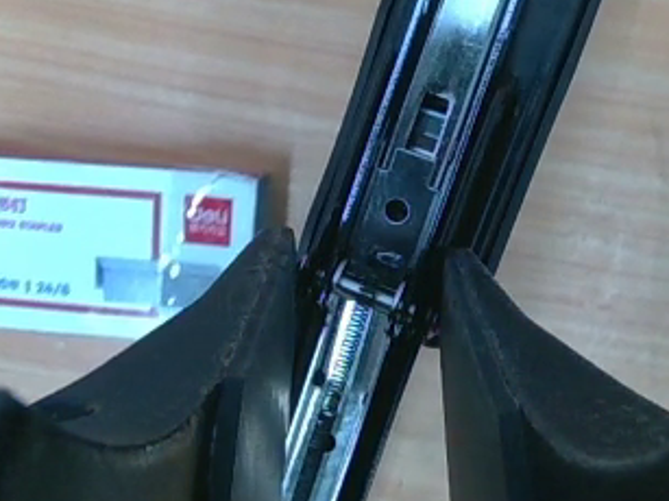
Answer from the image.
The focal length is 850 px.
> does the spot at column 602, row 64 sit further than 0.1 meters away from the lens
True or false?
True.
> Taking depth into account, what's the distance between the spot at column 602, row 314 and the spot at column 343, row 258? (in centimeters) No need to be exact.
7 centimeters
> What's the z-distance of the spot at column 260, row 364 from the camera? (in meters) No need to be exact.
0.10 meters.
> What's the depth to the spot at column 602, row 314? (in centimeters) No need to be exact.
Close to 19 centimeters.
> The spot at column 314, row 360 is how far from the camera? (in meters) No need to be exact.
It's about 0.15 meters away.
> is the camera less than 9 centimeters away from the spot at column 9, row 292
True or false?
False.
